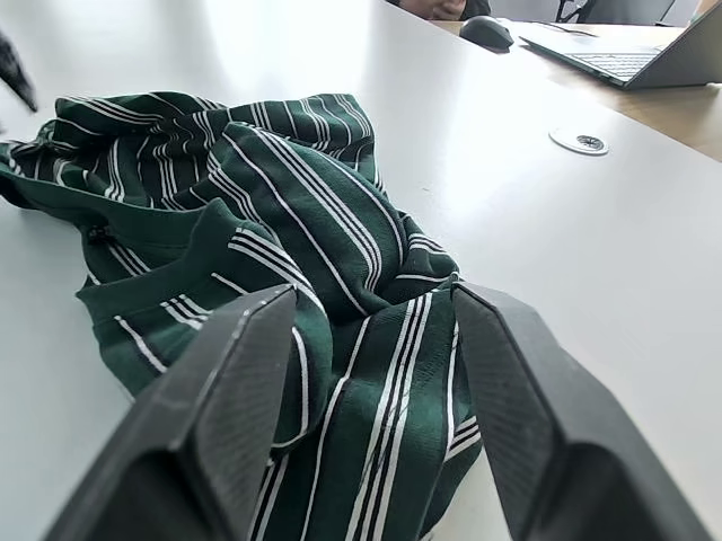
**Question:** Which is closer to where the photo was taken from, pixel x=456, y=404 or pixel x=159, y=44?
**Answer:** pixel x=456, y=404

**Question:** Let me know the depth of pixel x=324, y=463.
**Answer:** 11.5 cm

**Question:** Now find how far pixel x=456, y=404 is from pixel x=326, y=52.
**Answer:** 49.3 cm

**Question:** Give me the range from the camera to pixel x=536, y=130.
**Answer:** 35.1 cm

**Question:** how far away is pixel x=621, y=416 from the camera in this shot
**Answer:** 5.4 cm

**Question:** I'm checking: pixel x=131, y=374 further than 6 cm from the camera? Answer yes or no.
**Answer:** yes

